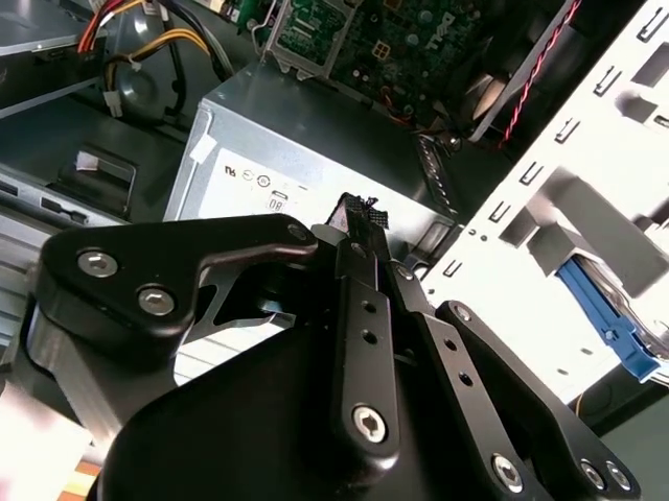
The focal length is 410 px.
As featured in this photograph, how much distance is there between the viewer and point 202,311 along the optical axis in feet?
0.300

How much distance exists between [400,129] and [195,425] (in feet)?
0.958

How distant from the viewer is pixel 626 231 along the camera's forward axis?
28.6 cm

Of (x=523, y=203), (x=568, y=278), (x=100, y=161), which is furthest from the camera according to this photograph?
(x=568, y=278)

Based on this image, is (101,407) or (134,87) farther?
(134,87)

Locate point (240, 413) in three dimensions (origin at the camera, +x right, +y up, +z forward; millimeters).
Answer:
(-14, -26, 64)

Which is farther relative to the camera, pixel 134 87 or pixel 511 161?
pixel 134 87

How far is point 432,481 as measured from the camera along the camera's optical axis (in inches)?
2.62

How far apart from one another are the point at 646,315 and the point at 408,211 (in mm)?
228

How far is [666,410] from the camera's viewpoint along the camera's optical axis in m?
1.591

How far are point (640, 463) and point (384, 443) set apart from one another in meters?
2.163

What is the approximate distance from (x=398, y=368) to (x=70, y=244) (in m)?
0.069

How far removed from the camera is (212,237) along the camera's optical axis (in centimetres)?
9.4

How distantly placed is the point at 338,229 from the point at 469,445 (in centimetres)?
9.5

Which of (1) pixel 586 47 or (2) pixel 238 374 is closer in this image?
(2) pixel 238 374

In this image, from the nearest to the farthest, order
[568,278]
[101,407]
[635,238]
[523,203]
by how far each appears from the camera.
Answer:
[101,407] → [523,203] → [635,238] → [568,278]

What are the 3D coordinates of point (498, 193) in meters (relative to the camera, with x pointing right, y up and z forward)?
(0.076, 0.025, 0.189)

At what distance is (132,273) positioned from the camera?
0.073 metres

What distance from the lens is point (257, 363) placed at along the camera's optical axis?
7.5 cm

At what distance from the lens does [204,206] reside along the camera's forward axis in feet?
0.711

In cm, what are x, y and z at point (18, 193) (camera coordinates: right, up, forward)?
(-16.0, 2.8, 20.8)

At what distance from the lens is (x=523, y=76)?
0.172 m

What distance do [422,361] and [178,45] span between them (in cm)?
31.7
